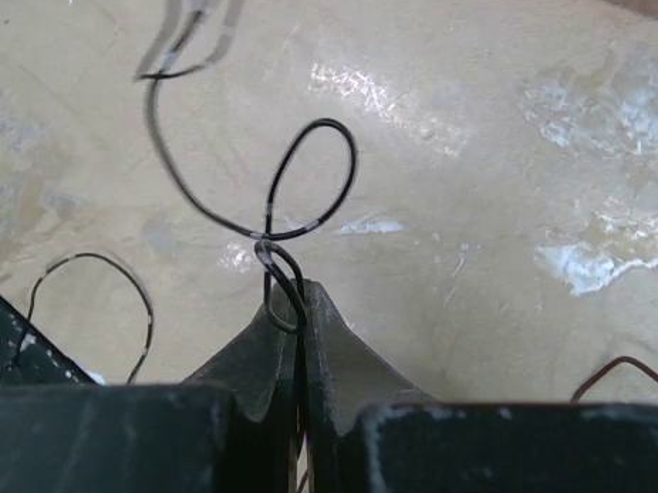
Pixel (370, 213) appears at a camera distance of 20.4 cm.
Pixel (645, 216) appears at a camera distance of 17.4 cm.
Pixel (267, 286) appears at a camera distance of 20.3 cm.
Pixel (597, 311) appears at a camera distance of 17.6 cm.
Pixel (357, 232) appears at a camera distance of 20.5 cm.
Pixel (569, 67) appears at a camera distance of 18.5 cm.
